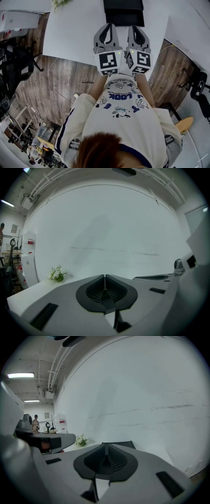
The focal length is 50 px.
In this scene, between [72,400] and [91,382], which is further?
[72,400]

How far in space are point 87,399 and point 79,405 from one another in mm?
190

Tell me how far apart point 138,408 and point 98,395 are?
375 millimetres

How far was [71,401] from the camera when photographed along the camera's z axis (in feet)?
2.73

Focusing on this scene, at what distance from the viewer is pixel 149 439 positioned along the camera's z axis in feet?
0.87

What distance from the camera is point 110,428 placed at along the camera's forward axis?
0.43 meters

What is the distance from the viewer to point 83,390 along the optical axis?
0.59 meters

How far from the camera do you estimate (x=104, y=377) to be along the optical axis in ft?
1.32

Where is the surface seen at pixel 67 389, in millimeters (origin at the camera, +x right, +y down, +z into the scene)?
(-948, -773, 979)

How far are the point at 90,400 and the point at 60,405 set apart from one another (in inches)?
67.82

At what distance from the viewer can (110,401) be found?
402 millimetres

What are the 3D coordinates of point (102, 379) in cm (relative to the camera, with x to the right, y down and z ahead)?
(-2.8, -40.4, 41.6)

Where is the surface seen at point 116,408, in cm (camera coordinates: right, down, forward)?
(9.0, -8.8, 37.9)

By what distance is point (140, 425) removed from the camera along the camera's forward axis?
0.977ft

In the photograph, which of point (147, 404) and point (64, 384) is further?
point (64, 384)

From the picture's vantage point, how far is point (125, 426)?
35.4cm

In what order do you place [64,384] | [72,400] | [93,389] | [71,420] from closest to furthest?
[93,389] < [72,400] < [71,420] < [64,384]

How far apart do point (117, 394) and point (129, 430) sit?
286 millimetres

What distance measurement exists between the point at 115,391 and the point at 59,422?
4.763 feet

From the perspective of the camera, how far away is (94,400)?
0.49 meters

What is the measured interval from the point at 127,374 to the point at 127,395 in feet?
0.58

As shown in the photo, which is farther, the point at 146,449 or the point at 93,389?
the point at 93,389

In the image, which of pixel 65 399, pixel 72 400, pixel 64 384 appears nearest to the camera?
pixel 72 400
